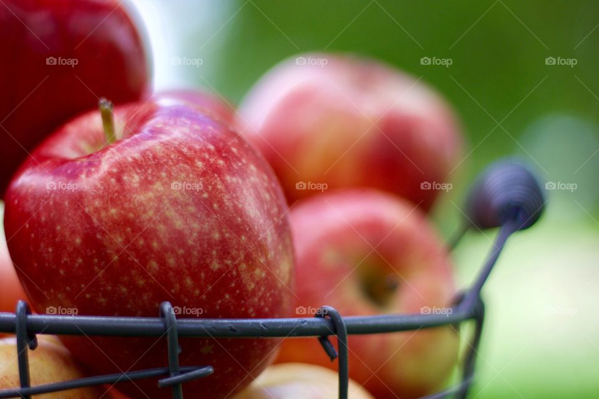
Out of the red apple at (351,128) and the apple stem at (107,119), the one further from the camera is the red apple.
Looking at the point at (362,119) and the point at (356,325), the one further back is the point at (362,119).
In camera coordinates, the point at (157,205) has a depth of 209 millimeters.
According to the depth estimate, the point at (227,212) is 215 millimeters from the camera.
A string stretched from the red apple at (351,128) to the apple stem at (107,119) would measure 115 millimeters.
